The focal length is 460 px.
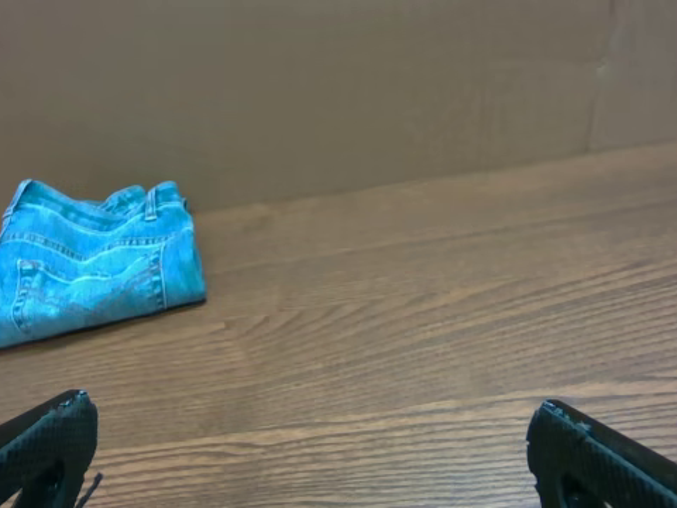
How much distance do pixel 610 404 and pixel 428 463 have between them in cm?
12.0

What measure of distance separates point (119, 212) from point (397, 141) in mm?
348

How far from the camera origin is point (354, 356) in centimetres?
34.7

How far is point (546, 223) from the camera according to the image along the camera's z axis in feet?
1.579

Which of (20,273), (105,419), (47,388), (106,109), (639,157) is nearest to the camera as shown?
(105,419)

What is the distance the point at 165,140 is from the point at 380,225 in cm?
28.4

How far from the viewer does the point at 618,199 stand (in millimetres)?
507

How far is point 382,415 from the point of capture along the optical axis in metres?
0.297

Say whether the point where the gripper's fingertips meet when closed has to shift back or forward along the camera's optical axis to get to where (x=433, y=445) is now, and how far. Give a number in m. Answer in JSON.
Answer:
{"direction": "forward", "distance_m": 0.180}

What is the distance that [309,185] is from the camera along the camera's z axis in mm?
606

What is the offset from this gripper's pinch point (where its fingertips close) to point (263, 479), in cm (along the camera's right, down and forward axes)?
(-3.9, 9.9, 17.1)

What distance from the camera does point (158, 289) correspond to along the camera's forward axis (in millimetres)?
403

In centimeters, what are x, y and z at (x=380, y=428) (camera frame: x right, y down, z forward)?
(2.6, 10.9, 28.8)

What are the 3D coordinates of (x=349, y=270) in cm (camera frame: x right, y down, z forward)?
(1.0, 1.6, 44.9)

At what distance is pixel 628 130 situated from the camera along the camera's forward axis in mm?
610

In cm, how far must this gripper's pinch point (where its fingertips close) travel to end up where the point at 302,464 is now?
20.0

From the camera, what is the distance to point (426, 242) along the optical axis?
47.6cm

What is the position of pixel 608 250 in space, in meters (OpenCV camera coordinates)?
(0.245, -0.003, 0.426)

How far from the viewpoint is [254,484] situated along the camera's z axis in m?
0.263

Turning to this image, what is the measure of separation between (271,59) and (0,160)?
1.199ft

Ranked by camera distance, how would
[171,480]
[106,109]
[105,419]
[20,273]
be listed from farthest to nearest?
[106,109], [20,273], [105,419], [171,480]

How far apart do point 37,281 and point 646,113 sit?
725 millimetres

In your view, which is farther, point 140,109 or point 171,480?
point 140,109

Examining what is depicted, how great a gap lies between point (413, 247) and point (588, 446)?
0.396m

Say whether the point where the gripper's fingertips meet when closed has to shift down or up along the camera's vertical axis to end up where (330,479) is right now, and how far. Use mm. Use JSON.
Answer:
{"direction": "down", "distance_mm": 96}

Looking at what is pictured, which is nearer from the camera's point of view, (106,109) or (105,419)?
(105,419)

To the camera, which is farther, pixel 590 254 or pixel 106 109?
pixel 106 109
